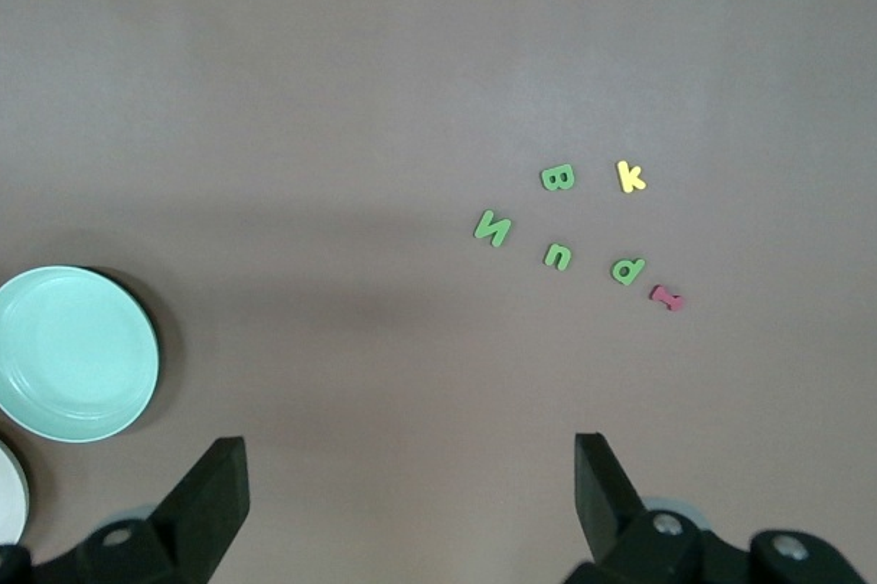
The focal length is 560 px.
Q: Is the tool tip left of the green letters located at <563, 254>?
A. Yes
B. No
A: A
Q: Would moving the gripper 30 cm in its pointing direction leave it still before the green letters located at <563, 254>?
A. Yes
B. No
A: A
